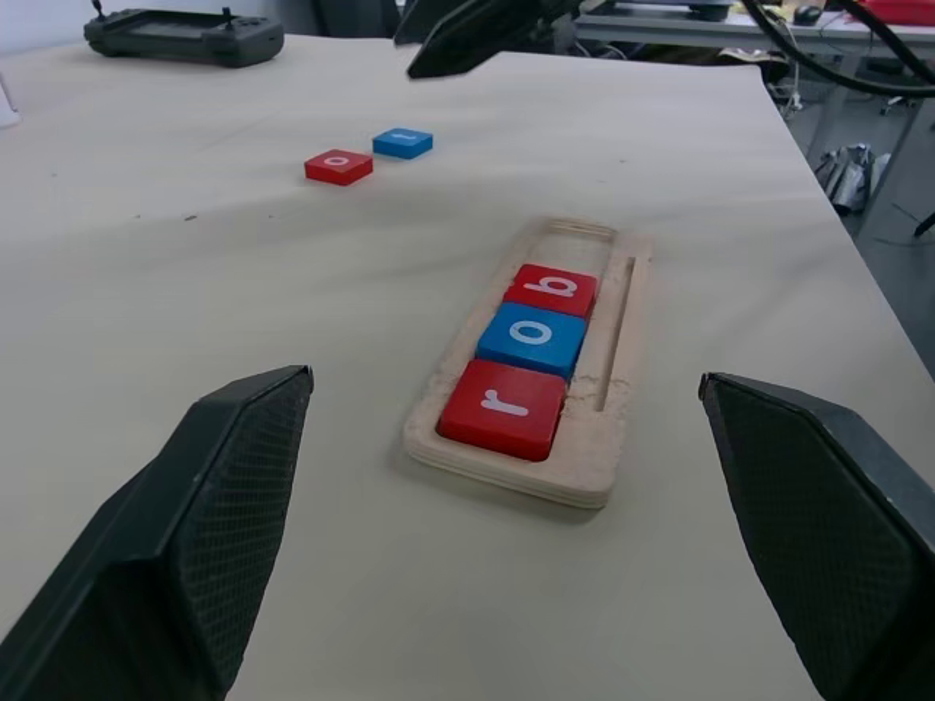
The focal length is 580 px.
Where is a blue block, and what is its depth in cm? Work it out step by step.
Location: (528, 336)
Edges: (488, 327), (578, 350)
Size in the image = sqrt((578 - 488)^2 + (350 - 327)^2) = 93 px
Real size: about 3.1 cm
Depth = focal length * real size / size in the image = 580 * 3.1 / 93 = 19.3 cm
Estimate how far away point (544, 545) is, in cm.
14.3
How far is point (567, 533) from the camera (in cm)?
14.6
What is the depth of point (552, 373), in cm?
17.9
